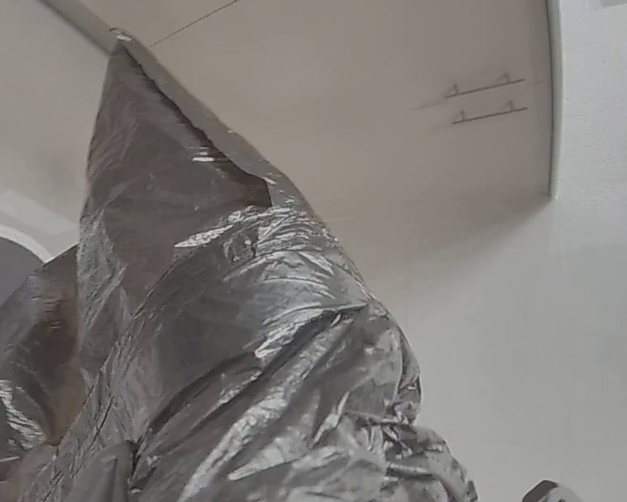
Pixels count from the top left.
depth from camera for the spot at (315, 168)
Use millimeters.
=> 1068 millimeters
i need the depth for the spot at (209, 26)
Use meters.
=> 0.651 meters
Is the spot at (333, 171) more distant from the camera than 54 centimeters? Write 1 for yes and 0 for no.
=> 1
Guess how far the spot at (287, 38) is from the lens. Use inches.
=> 26.9 inches
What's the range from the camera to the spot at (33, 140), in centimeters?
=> 57.7 centimeters
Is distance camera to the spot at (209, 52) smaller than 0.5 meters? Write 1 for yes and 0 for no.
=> 0
